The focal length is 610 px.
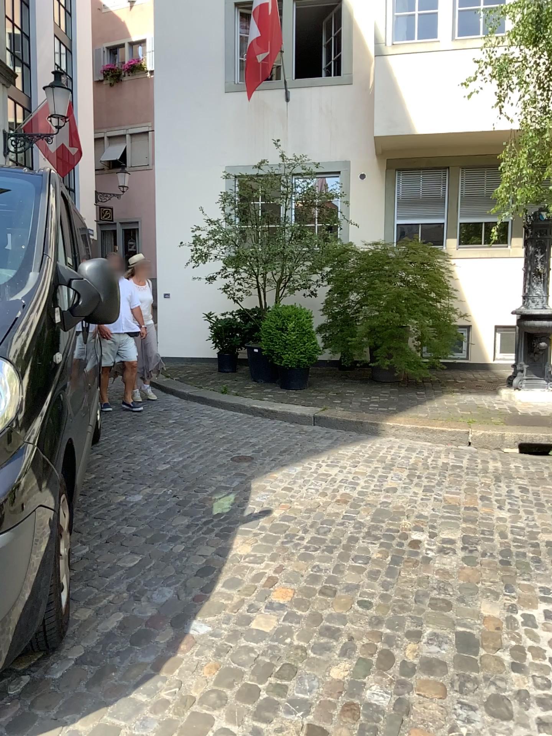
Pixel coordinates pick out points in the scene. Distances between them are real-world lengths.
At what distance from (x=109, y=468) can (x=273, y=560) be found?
74.5 inches

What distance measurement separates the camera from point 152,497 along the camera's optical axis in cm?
388

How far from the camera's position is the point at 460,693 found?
2.04 m

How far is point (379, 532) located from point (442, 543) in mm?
344

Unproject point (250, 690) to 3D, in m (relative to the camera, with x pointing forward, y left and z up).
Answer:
(2.03, 0.09, -1.08)

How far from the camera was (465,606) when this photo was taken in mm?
2602

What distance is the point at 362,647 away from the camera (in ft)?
7.54

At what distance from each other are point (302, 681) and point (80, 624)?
36.5 inches

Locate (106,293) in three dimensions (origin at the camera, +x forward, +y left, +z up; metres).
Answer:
(2.61, 0.73, 0.31)

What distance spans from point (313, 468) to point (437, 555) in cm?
168

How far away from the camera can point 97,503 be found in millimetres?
3746

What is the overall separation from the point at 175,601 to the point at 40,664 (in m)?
0.60

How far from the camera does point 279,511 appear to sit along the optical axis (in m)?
3.70

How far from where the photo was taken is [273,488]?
4145 millimetres

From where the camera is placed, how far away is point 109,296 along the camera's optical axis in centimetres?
263

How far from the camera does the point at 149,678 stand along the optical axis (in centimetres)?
209

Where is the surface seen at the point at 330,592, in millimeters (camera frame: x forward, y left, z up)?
(2711, -237, -1004)
